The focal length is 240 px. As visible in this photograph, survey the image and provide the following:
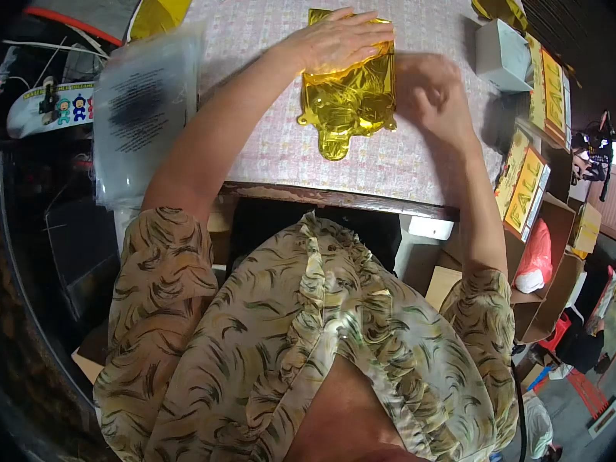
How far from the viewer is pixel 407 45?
0.272 metres

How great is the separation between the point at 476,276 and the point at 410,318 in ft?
0.569

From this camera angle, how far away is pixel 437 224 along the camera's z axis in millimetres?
952

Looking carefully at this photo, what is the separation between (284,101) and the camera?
0.995ft

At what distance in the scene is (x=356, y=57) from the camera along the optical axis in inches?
10.51

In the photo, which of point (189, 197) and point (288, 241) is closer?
point (189, 197)

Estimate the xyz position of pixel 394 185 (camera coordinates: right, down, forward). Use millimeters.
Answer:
(130, -68, 336)

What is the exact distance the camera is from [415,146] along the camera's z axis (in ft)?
1.060

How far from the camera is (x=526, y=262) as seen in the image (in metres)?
0.676

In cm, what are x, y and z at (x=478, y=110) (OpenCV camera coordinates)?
(29.8, -21.1, 29.5)

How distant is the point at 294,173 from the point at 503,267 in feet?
1.167

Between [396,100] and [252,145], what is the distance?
225 mm

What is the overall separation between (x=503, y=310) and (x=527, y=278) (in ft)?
2.599

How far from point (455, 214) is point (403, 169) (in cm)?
12.9

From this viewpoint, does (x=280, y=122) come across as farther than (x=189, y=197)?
Yes

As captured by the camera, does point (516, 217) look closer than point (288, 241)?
No

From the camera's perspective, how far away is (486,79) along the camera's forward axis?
0.272m

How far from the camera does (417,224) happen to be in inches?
36.61

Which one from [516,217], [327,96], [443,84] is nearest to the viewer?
[443,84]

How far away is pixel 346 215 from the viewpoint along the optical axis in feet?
1.505

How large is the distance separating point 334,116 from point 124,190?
0.351 metres

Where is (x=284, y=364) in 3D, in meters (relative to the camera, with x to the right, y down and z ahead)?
(-0.017, 0.097, 0.154)

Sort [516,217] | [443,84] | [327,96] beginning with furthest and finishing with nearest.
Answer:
[516,217]
[327,96]
[443,84]
